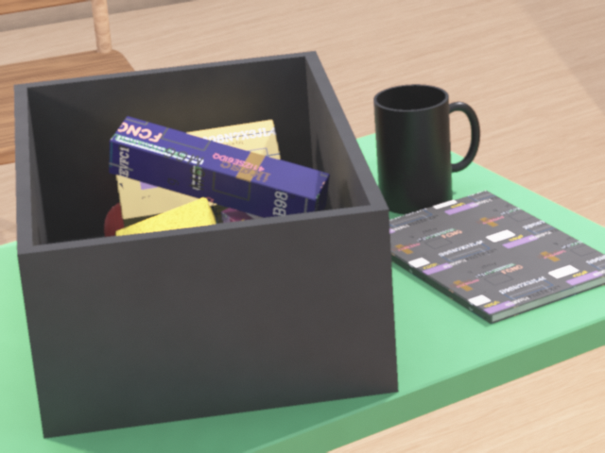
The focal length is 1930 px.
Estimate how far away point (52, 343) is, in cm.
156.3
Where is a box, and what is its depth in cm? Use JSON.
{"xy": [215, 171], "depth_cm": 169.3}
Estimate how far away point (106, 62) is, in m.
3.506
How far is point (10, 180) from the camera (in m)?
4.227
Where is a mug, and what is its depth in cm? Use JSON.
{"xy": [418, 145], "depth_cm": 192.2}
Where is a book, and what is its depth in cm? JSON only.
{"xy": [493, 256], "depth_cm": 183.3}
